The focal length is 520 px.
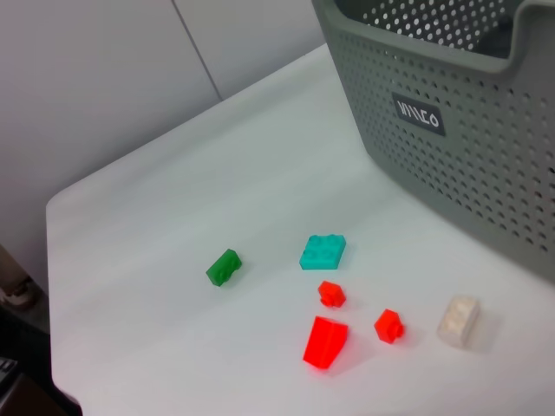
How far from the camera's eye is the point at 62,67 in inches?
28.03

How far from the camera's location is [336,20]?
0.389 meters

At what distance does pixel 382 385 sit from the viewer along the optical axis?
32.9 centimetres

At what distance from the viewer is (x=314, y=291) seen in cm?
41.4

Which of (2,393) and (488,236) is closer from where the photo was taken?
(488,236)

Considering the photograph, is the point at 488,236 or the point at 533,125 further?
the point at 488,236

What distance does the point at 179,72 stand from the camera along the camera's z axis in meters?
0.783

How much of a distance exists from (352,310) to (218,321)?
11.5 centimetres

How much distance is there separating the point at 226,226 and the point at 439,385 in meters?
0.276

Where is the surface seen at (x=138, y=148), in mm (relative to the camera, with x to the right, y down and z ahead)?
(-221, -94, 804)

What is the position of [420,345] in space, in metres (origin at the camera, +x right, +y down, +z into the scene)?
(0.089, 0.087, 0.341)

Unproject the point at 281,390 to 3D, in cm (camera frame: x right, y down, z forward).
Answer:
(-0.1, 12.2, 35.5)

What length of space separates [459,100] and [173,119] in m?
0.579

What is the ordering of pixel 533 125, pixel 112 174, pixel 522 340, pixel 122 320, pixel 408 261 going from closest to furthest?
1. pixel 533 125
2. pixel 522 340
3. pixel 408 261
4. pixel 122 320
5. pixel 112 174

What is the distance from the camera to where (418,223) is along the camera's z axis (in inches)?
16.84

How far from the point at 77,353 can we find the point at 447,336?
1.049 feet

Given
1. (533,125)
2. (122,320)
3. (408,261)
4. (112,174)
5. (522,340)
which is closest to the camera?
(533,125)

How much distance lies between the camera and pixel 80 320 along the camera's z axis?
0.504 metres

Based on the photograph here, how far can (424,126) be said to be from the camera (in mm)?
357

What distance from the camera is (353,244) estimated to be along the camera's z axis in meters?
0.438

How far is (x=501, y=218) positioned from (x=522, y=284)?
0.049 m

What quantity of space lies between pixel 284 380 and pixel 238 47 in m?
0.576

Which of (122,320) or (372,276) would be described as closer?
(372,276)
